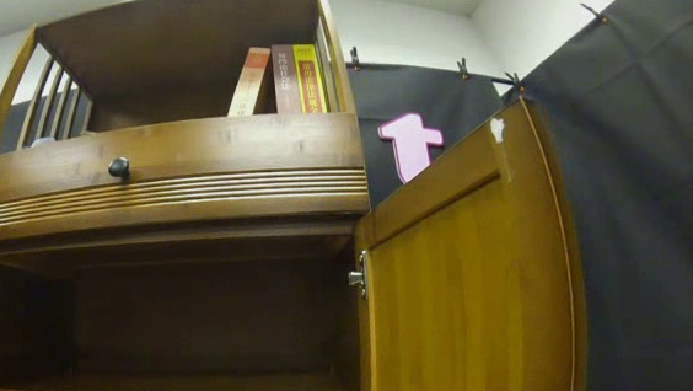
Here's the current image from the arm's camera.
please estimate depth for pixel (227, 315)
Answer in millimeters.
Pixel (227, 315) sits about 757 millimeters away.
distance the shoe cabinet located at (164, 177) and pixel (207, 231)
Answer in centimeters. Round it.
Approximately 9 centimeters.
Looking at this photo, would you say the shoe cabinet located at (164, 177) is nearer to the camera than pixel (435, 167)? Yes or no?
No
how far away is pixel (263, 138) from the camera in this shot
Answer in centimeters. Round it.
49 centimeters.
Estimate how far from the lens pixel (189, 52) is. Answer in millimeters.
Roughly 869 millimeters from the viewpoint.
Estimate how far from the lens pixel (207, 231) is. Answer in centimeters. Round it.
That's 44 centimeters.
